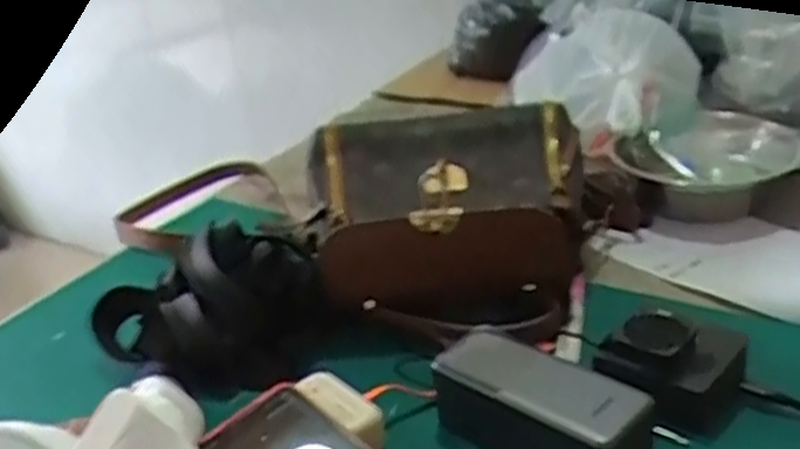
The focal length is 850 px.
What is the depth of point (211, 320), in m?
0.581
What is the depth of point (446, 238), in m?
0.605
